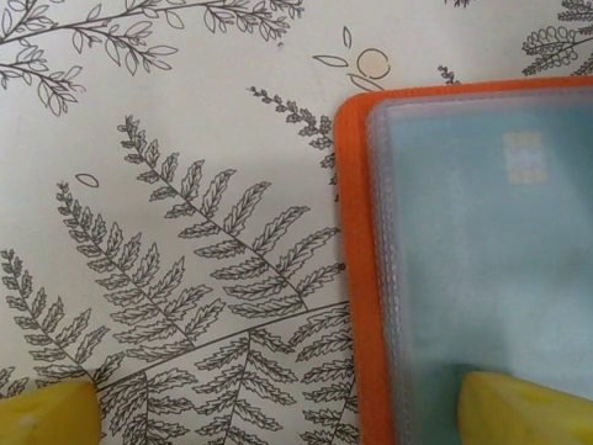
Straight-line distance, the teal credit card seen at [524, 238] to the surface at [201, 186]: 2.7 inches.
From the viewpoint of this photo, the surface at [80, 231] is 3.9 inches away.
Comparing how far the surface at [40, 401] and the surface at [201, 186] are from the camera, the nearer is the surface at [40, 401].
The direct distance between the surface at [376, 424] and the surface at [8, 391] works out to 3.0 inches.
